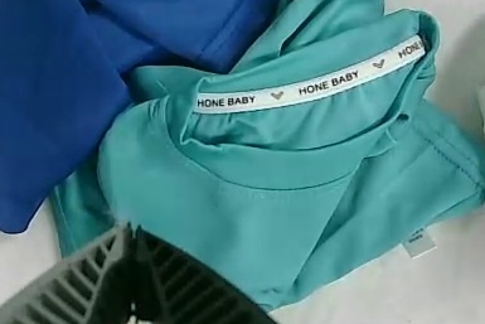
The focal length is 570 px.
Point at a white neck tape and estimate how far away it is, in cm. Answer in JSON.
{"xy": [325, 86], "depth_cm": 26.3}
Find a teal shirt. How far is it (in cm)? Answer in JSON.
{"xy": [284, 197], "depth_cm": 26.6}
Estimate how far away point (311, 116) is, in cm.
26.3
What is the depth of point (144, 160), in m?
0.285
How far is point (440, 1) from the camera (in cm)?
30.8
